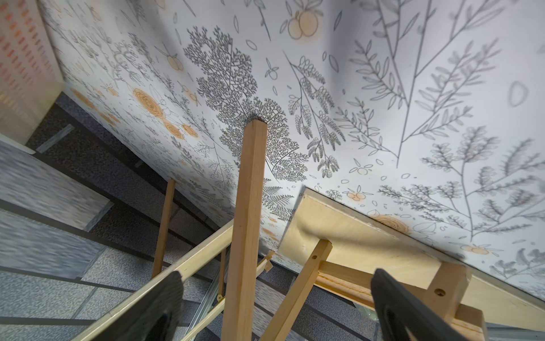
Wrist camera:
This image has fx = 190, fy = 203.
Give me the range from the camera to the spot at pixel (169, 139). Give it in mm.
297 mm

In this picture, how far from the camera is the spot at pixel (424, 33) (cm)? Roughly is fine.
8 cm

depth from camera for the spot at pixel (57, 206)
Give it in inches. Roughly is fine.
16 in

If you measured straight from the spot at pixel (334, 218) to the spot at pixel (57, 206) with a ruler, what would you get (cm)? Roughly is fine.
57 cm

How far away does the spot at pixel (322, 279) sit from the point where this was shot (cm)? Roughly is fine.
26 cm

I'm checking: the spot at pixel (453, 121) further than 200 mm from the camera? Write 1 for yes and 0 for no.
0

